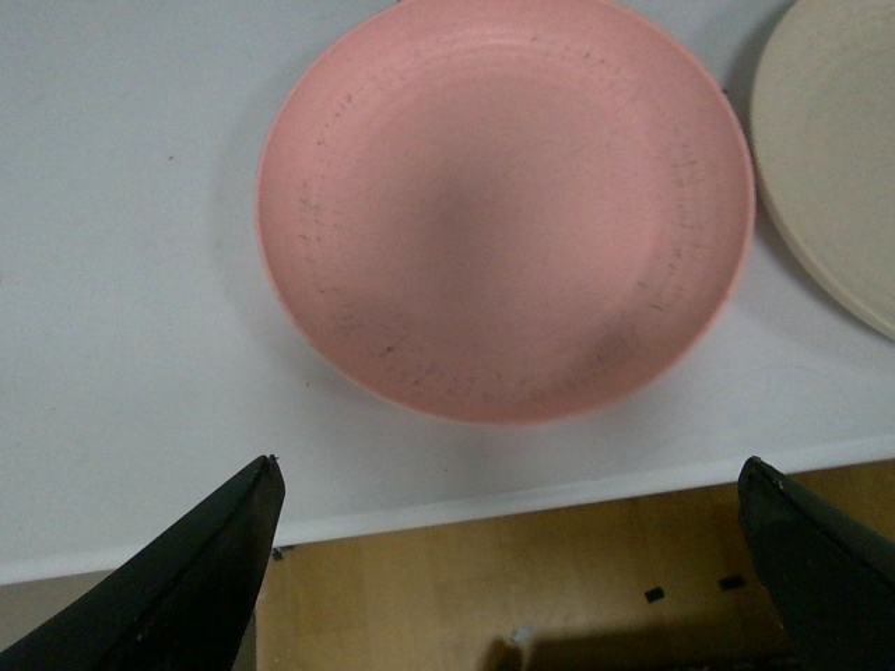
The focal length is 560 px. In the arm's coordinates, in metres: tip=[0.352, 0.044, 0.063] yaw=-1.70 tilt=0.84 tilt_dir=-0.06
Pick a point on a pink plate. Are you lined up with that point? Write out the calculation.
Pink plate: at (504, 203)
Where the gripper would land if lowered vertically: (486, 499)
Offset right in the image ≈ 0.009 m
Offset up in the image ≈ 0.140 m
Image right, in the arm's axes = (cos(yaw), sin(yaw)) = (cos(-1.70), sin(-1.70)) = (-0.129, -0.992)
Image up, in the arm's axes = (-sin(yaw), cos(yaw)) = (0.992, -0.129)
Move = offset right × image right + offset up × image up = 0.009 × (-0.129, -0.992) + 0.140 × (0.992, -0.129) = (0.138, -0.027) m
Target = tip + move = (0.352, 0.044) + (0.138, -0.027) = (0.490, 0.017) m
Length of the move = √(0.138² + (-0.027)²) = 0.141 m
Lined up (within 0.02 m)? 0.141 ≥ 0.02, so no
